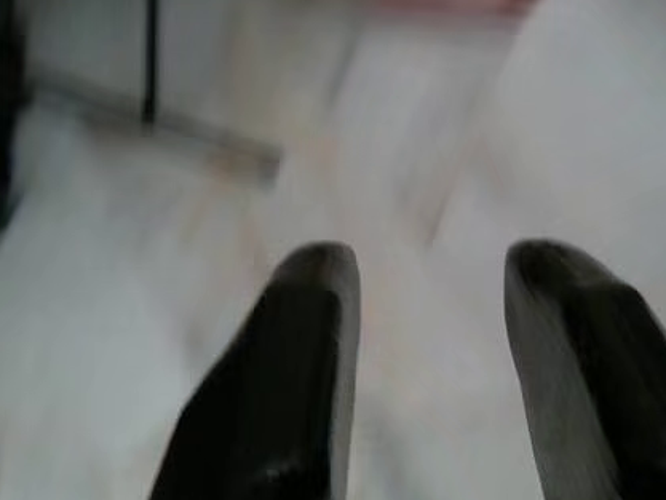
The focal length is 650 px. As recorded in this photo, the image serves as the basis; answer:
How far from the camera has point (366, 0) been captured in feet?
2.876

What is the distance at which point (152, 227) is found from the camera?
91.0 centimetres

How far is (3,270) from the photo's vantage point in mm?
973

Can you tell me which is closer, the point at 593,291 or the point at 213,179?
the point at 593,291

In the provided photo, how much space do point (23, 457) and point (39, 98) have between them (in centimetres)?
51.6

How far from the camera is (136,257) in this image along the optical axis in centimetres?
90.7

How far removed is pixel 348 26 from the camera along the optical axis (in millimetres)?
879

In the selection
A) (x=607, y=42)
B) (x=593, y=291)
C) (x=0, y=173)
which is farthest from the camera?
(x=0, y=173)

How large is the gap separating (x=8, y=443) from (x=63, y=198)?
33.3 centimetres

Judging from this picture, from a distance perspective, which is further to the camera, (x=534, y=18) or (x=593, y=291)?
(x=534, y=18)

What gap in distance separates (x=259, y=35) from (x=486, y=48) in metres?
0.318

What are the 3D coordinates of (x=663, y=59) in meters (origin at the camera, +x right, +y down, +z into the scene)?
(0.426, -0.245, 0.800)

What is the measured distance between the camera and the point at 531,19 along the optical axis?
0.823m

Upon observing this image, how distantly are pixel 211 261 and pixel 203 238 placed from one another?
0.110 ft

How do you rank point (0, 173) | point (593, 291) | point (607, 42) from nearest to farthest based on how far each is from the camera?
point (593, 291) < point (607, 42) < point (0, 173)

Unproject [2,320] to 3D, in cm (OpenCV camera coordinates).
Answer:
(-45.7, 9.6, 95.5)

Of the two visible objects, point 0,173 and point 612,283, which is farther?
point 0,173

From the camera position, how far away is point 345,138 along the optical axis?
0.854 meters

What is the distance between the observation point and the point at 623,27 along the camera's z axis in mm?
807

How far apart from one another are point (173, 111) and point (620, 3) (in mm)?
624

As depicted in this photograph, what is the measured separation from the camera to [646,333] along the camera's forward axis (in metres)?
0.066

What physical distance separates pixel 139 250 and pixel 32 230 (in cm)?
18.2

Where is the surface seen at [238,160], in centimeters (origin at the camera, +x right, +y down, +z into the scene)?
(-12.6, -12.1, 88.9)
